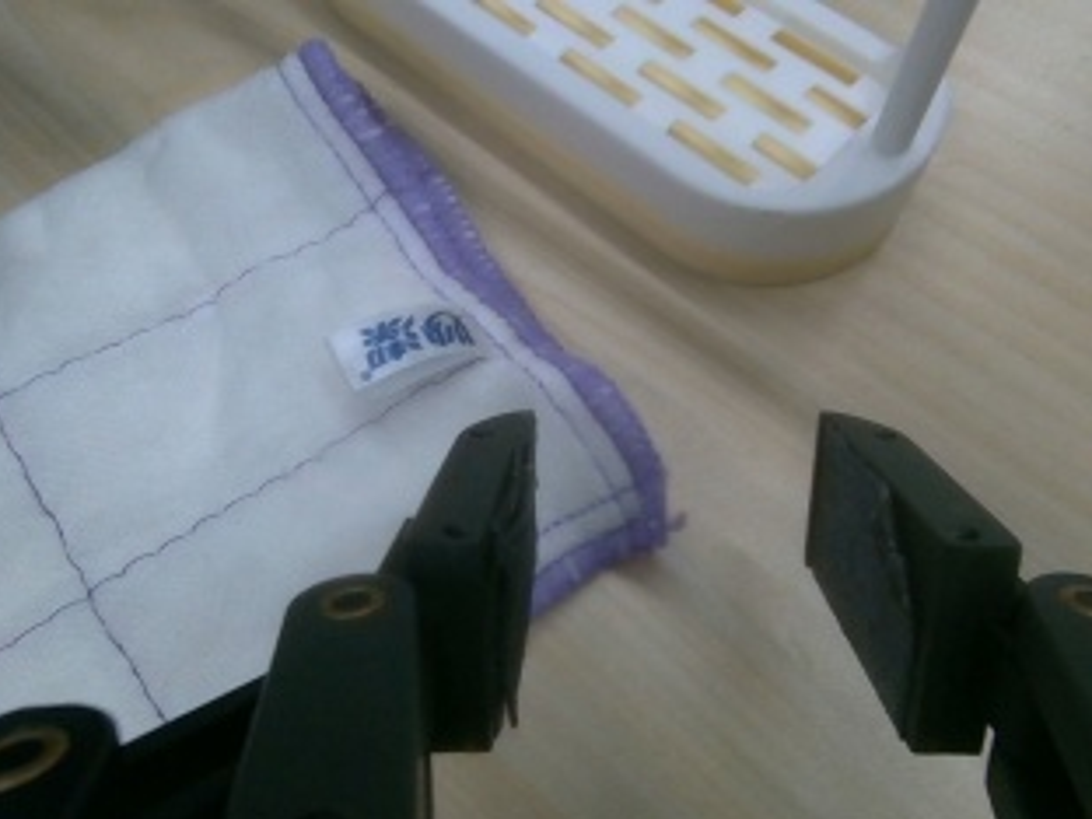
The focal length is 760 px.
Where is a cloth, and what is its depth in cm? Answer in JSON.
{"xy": [145, 463], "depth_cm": 14.8}
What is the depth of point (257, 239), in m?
0.166
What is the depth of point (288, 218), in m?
0.167
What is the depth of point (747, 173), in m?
0.155
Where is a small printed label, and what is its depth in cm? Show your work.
Location: (418, 341)
Edge pixels: (337, 359), (474, 331)
Apparent size = √((474 − 337)² + (359 − 331)²) = 140 px
Physical size ≈ 2.7 cm
Distance = focal length × physical size ÷ apparent size = 760 × 2.7 ÷ 140 = 14.7 cm
